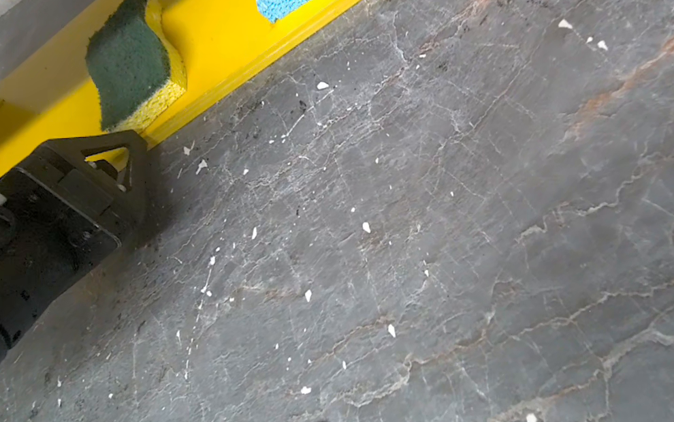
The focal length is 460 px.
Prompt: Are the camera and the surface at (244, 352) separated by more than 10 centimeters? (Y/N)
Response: Y

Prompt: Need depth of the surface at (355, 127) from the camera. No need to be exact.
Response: 29 centimeters

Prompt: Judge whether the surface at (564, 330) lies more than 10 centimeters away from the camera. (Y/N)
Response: Y

